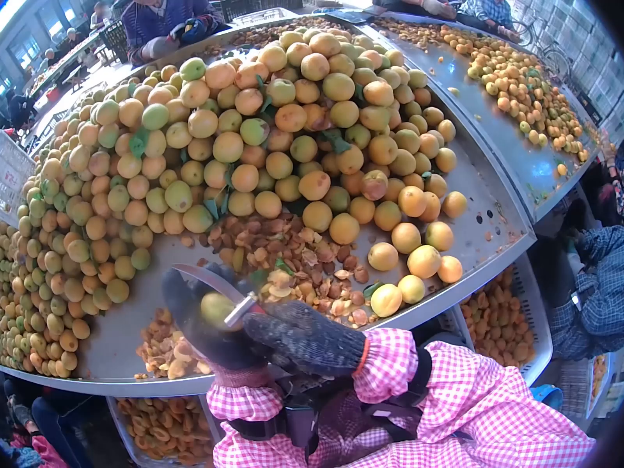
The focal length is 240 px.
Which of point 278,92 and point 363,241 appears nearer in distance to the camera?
point 278,92

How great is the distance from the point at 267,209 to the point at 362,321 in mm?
233

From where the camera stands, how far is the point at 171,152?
40.0 centimetres

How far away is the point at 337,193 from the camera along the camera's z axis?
39.1 centimetres

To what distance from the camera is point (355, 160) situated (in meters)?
0.368

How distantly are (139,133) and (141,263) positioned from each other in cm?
23.7

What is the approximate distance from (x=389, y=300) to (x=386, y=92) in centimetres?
33.3

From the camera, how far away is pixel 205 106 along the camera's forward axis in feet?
1.158

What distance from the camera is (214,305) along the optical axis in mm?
205

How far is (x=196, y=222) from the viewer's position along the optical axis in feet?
1.242

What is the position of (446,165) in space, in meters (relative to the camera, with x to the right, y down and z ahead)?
(0.281, -0.139, 0.428)

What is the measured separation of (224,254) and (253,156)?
0.557 ft

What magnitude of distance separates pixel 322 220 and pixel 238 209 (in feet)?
0.474

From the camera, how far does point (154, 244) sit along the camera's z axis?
0.400 metres

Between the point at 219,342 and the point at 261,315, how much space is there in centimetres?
5.3

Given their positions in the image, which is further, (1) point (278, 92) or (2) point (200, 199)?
(2) point (200, 199)

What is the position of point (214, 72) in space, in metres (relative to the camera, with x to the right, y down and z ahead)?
(-0.154, -0.261, 0.298)

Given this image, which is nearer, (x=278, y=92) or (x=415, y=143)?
(x=278, y=92)

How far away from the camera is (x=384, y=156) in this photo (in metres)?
0.374

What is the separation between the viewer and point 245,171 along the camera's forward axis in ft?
1.179

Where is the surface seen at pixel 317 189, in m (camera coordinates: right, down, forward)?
(0.009, -0.069, 0.370)
